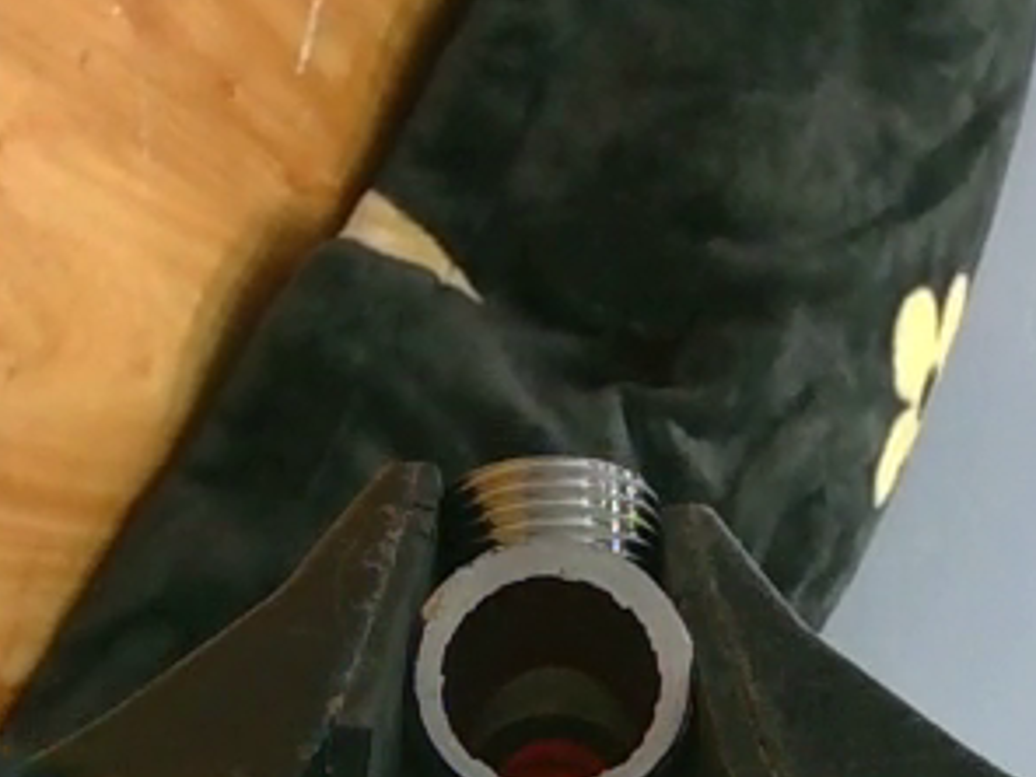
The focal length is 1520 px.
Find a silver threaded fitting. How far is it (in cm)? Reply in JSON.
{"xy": [572, 498], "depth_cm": 13.7}
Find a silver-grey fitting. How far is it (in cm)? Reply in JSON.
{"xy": [551, 649], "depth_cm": 12.9}
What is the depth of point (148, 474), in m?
0.49
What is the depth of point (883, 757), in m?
0.08
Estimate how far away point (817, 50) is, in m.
0.57
